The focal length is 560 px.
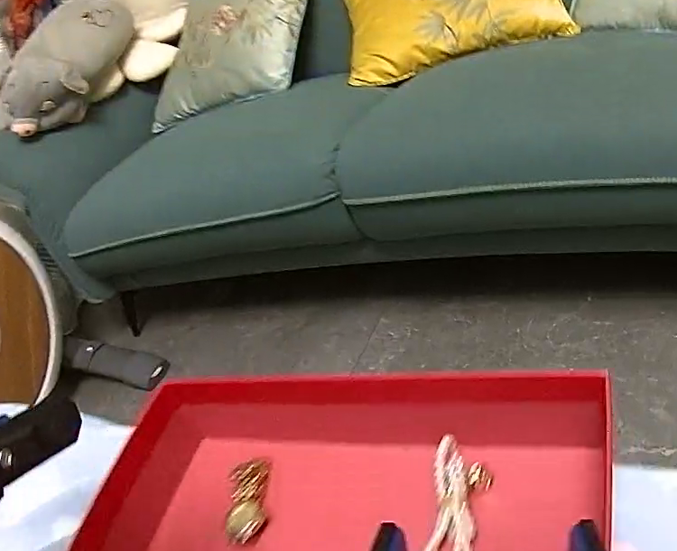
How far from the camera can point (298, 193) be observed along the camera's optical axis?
82.0 cm

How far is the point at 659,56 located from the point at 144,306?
4.379 ft

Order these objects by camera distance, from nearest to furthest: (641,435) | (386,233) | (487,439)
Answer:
(487,439)
(641,435)
(386,233)

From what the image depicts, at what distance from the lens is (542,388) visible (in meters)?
0.212

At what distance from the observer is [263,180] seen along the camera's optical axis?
850mm

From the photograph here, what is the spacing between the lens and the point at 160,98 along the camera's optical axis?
1310mm

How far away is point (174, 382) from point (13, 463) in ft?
0.502

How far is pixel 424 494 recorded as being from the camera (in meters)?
0.236

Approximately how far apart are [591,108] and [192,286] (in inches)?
43.79

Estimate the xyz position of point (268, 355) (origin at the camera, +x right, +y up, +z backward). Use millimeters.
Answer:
(-139, -151, -1079)

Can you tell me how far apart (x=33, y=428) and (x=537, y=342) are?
800 mm

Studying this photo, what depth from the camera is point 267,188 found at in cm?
84.4

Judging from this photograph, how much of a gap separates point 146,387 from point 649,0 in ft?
4.014

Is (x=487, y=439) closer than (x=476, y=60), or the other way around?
(x=487, y=439)

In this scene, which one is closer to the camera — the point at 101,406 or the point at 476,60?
the point at 476,60

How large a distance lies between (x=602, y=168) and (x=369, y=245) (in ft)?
1.226

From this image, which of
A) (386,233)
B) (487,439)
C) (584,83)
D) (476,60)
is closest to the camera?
(487,439)

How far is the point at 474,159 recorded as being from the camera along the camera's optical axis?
2.224 feet

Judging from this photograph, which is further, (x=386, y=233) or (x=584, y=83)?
(x=386, y=233)

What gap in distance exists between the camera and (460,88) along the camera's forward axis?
2.596ft

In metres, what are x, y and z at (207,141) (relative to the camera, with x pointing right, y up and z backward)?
(-0.256, 0.257, -1.018)

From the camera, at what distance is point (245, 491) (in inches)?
10.38

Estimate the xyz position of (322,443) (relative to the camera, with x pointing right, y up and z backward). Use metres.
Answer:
(-0.010, -0.086, -0.283)
